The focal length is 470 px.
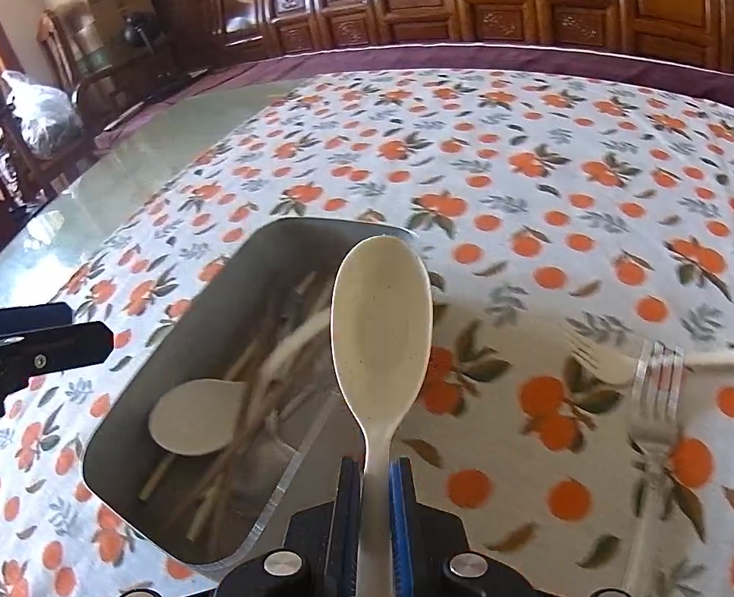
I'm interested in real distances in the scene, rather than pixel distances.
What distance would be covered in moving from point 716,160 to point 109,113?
182.7 cm

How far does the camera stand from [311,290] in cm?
32.3

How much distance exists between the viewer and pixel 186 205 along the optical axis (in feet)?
1.64

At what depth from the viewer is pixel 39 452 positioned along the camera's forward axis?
0.28 meters

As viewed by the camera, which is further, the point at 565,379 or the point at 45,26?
the point at 45,26

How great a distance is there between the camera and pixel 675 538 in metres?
0.16

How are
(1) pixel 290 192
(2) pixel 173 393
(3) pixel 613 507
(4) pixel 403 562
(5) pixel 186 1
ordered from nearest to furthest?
(4) pixel 403 562
(3) pixel 613 507
(2) pixel 173 393
(1) pixel 290 192
(5) pixel 186 1

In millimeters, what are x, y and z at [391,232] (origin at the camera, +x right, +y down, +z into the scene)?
(14, -39, 276)

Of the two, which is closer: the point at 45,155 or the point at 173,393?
the point at 173,393

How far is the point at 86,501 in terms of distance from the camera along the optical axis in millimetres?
244

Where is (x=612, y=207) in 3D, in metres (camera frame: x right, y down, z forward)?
(0.192, -0.077, 0.329)

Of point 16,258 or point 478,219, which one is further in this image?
point 16,258

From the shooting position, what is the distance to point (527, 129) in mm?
447

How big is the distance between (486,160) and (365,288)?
31.2 centimetres

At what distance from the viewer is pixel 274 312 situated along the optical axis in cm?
31.8

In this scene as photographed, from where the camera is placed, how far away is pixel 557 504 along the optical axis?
0.614 feet

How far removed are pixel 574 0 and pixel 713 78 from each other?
0.40 metres

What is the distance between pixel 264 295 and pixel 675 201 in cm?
33.4

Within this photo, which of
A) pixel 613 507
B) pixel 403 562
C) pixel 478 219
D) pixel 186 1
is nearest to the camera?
pixel 403 562

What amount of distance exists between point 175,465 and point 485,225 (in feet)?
0.89

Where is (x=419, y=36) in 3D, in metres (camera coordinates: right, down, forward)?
(0.150, -0.782, 1.228)

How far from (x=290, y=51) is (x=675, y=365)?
163.2 centimetres

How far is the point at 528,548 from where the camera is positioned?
6.92 inches
